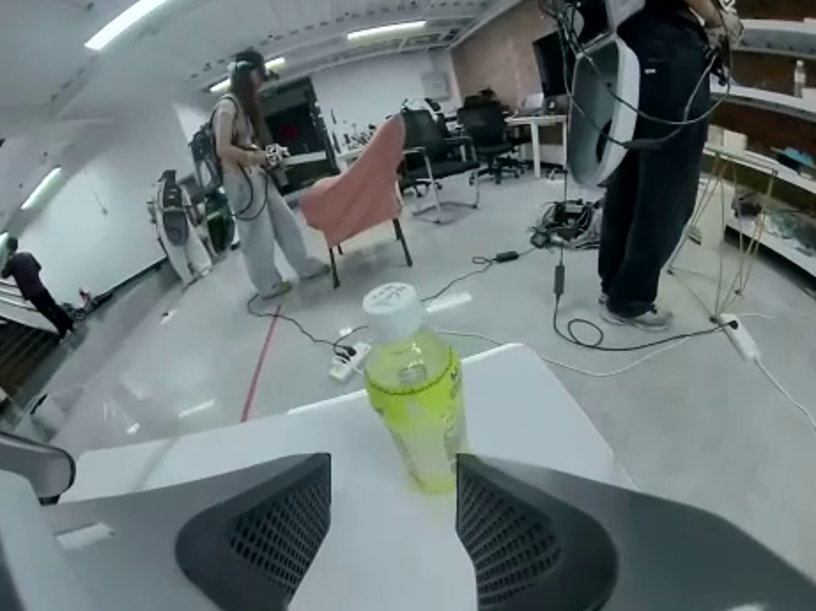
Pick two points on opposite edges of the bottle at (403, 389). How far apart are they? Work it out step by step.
Actual size ≈ 5.5 cm
Endpoints: (367, 392), (461, 385)
Apparent size = √((461 − 367)² + (392 − 385)²) = 94 px
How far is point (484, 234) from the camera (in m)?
1.770
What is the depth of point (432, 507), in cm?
23.5
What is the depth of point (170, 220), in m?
2.594
